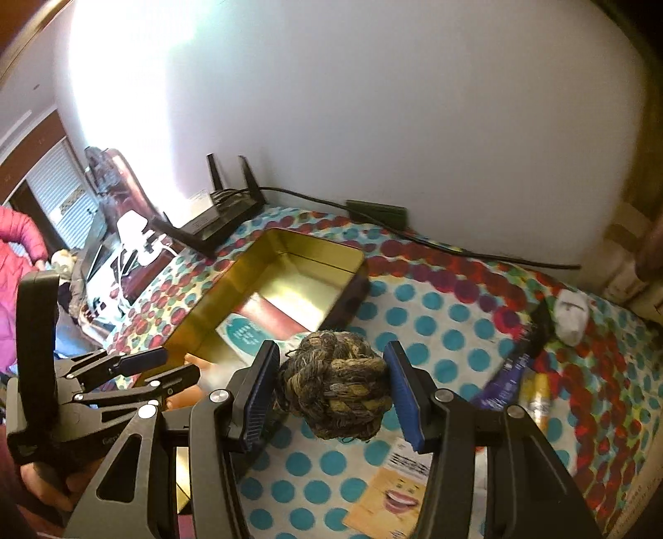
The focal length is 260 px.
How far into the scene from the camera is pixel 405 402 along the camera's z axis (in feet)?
0.26

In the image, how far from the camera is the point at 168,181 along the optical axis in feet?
2.38

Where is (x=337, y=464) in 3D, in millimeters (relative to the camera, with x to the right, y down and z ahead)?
(6, 159, 181)

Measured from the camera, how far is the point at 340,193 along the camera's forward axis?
15.23 inches

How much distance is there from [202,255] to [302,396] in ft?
1.36

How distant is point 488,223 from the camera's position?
270mm

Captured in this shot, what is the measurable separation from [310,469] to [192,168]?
71.1 cm

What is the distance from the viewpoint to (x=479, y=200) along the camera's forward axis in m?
0.26

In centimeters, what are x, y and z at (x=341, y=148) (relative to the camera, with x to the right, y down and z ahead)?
(1.5, -18.5, 32.1)

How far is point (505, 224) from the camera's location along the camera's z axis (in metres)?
0.26

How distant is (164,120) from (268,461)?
763 mm

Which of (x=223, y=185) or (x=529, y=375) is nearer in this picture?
(x=529, y=375)

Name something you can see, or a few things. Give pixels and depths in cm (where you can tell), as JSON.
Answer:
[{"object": "pink sleeve", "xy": [27, 231]}, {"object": "brown knotted rope ball", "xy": [335, 393]}, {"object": "tray", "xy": [314, 245], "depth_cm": 31.1}]

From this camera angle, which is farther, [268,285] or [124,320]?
[124,320]

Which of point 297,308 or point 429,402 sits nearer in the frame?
point 429,402

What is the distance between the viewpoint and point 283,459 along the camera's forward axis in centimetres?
19.2

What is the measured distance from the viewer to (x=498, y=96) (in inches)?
6.23

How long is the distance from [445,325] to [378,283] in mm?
95
